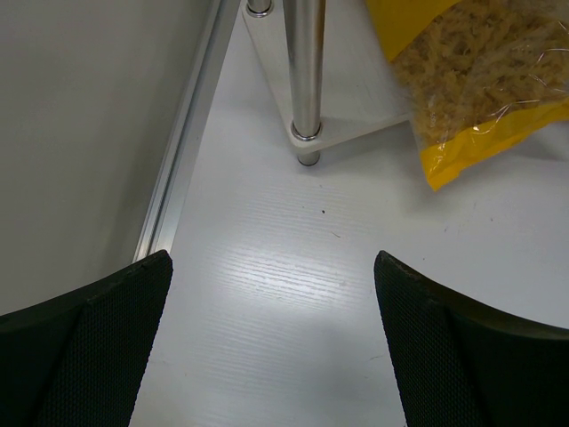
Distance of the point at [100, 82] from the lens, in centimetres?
about 41.2 cm
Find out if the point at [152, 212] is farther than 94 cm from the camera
no
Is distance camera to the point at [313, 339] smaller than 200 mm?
no
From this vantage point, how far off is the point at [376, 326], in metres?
about 0.346 m
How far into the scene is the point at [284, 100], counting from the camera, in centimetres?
about 34.9 cm
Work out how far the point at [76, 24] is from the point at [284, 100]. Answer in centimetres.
about 25.4 cm
